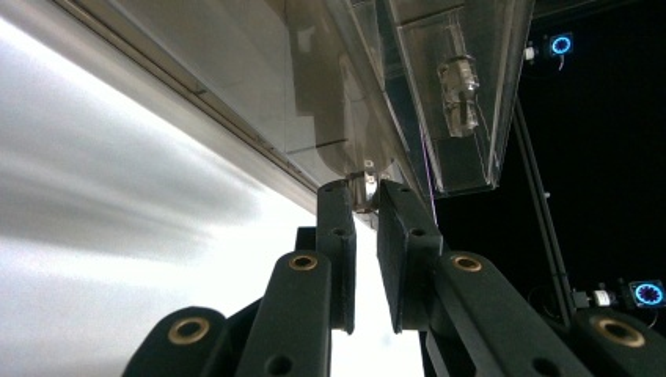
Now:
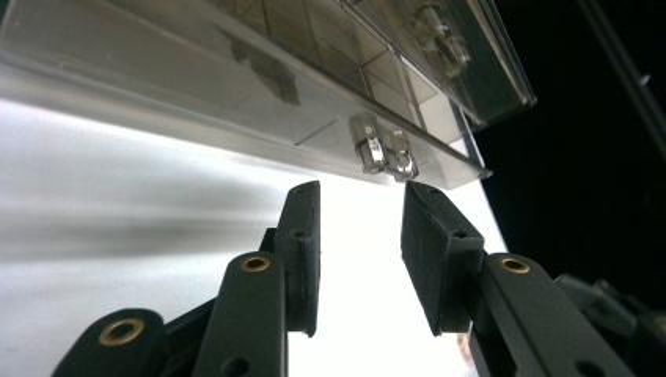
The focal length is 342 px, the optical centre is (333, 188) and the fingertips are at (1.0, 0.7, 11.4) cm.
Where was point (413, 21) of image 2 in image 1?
[446, 67]
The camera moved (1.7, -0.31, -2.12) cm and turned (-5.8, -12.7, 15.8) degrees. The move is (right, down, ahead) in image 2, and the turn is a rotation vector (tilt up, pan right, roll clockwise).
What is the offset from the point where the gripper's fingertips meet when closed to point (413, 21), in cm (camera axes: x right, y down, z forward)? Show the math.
In image 1: (446, 67)
Lens distortion: small
Corrected for the turn = (446, 67) rotated by (5.8, 12.7, -15.8) degrees = (496, -29)
Parallax in x = 496 − 413 = 83 px
Pixels from centre = 496 − 333 = 163 px
Depth = (focal length × move right − pixels from centre × move ahead) ÷ parallax = (342 × 1.7 − 163 × (-2.12)) ÷ 83 = (581.4 − (-345.56)) ÷ 83 = 926.96 ÷ 83 = 11.2 cm
Right of the camera = (x − centre x) × depth ÷ focal length = (413 − 333) × 11.2 ÷ 342 = 2.6 cm
Down from the camera = (y − centre y) × depth ÷ focal length = (21 − 188) × 11.2 ÷ 342 = -5.5 cm
Offset = (right, down, depth) − fingertips = (2.6, -5.5, 11.2) − (1.0, 0.7, 11.4) = (1.6, -6.2, -0.2) cm
Would the fingertips close on that exact spot? no
